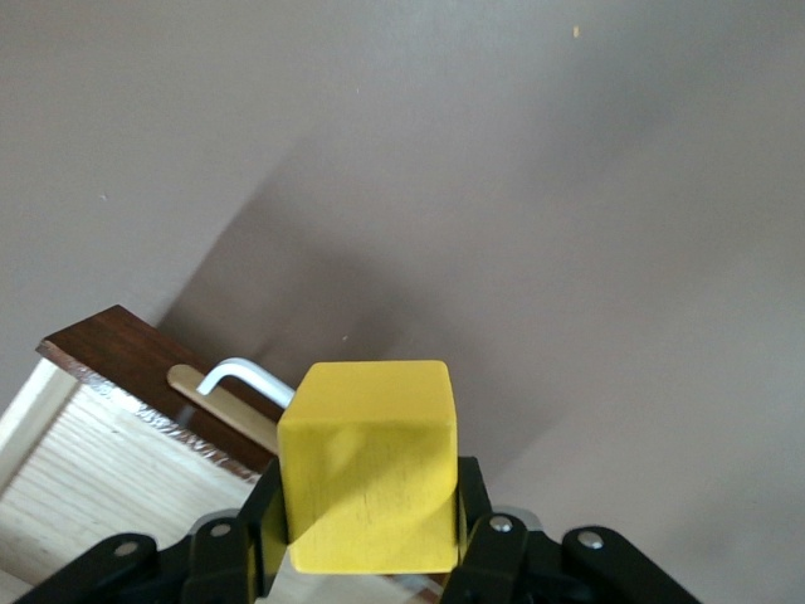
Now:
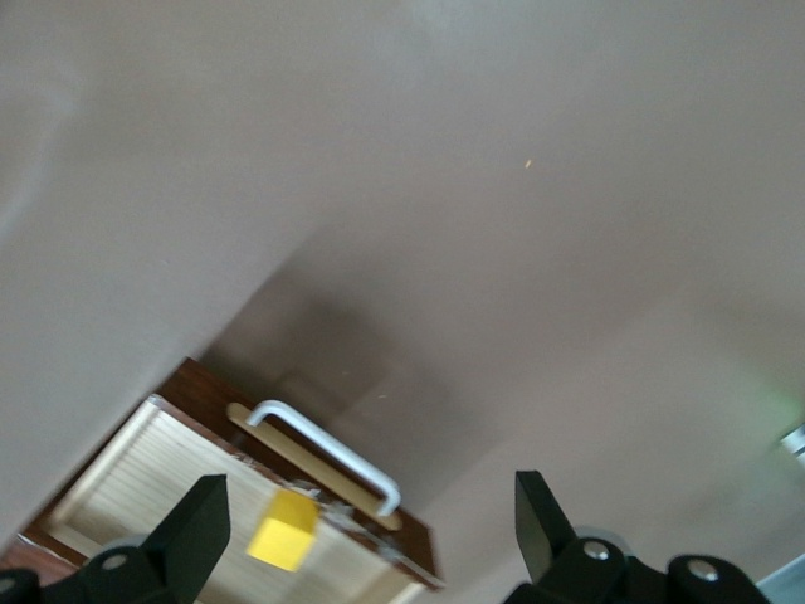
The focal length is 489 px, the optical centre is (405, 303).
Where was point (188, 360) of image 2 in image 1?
[115, 307]
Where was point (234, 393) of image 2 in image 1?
[185, 354]
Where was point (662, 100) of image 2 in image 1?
out of view
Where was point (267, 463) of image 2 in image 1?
[226, 448]
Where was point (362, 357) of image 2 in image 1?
[367, 316]
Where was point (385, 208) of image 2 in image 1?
[385, 105]
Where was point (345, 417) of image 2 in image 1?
hidden
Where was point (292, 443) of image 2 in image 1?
[266, 421]
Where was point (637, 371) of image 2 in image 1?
[732, 319]
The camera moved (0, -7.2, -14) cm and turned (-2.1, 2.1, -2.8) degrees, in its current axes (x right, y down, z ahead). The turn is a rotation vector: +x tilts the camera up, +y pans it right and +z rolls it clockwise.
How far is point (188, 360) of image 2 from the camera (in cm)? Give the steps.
Match in image 1: (115, 307)
Lens distortion: small
Corrected for the turn = (115, 307) rotated by (2.1, -2.1, 2.8) degrees = (91, 274)
Disparity in x = 91 - 188 = -97 px
Pixels from centre = 91 - 405 = -314 px
Depth = (focal length * move right - pixels from centre * move ahead) / disparity = (489 * 0 - (-314) * (-14)) / (-97) = (0 - 4396) / (-97) = -4396 / (-97) = 45.3 cm
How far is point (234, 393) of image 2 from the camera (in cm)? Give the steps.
Match in image 1: (185, 354)
Lens distortion: small
Corrected for the turn = (185, 354) rotated by (2.1, -2.1, 2.8) degrees = (162, 325)
Disparity in x = 162 - 234 = -72 px
Pixels from centre = 162 - 405 = -243 px
Depth = (focal length * move right - pixels from centre * move ahead) / disparity = (489 * 0 - (-243) * (-14)) / (-72) = (0 - 3402) / (-72) = -3402 / (-72) = 47.2 cm
